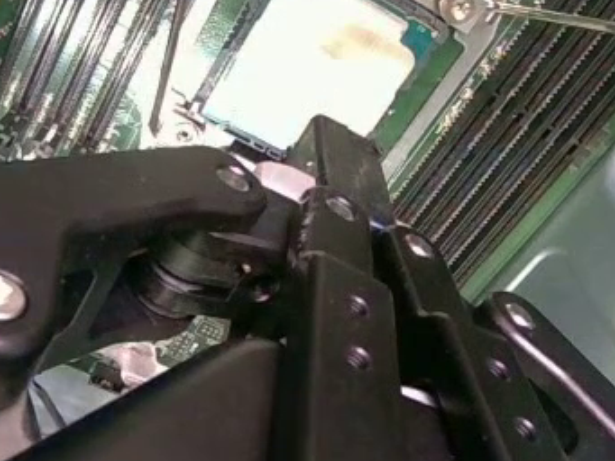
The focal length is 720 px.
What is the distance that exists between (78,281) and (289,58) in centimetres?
11.2

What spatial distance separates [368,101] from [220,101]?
42mm

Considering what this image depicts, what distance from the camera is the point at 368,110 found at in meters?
0.20

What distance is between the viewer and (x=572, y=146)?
0.698ft

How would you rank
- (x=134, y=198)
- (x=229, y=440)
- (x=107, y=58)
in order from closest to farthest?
(x=229, y=440)
(x=134, y=198)
(x=107, y=58)

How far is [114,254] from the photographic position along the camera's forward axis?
96mm

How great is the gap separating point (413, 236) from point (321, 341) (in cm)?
5.6

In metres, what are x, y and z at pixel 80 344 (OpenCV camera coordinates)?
(-0.031, 0.016, 0.097)

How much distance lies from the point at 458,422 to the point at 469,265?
0.503ft

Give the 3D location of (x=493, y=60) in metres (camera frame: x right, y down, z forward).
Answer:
(0.053, -0.048, 0.202)

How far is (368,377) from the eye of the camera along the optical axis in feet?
0.27

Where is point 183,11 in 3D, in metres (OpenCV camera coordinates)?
(-0.034, -0.059, 0.190)

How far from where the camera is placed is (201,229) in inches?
4.12

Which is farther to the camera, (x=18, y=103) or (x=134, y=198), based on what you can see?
(x=18, y=103)

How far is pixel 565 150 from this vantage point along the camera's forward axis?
0.21 metres

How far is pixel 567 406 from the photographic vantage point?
0.357 feet

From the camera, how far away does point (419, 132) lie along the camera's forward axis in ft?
0.70

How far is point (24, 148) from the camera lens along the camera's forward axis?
198 mm

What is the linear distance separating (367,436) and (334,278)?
0.093 ft

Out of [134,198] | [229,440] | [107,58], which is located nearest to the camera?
[229,440]

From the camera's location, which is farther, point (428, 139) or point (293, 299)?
point (428, 139)

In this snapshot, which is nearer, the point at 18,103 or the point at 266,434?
the point at 266,434

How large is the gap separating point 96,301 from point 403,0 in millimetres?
126
